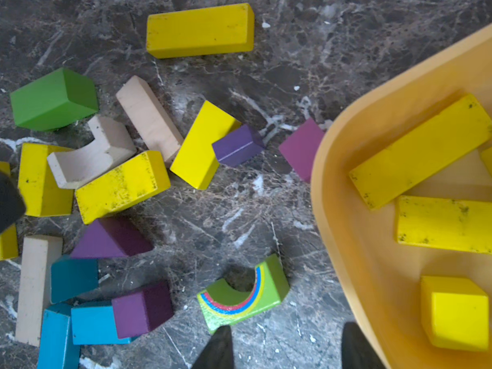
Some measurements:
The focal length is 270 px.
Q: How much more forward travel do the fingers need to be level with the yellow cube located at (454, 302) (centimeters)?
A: 4.9 cm from the fingertips.
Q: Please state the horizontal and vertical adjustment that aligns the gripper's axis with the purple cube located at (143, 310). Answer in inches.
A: In the gripper's own frame, pointing the fingers straight at the purple cube located at (143, 310) calls for a shift of 4.2 in left and 3.3 in down.
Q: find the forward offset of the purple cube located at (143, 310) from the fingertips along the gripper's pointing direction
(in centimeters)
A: Roughly 7.9 cm ahead of the tips.
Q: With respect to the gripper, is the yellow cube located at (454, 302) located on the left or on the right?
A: From what I can see, right.
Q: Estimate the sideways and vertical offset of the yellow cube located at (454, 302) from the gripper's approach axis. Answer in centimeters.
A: The gripper should go 9.5 cm right and 3.9 cm down.
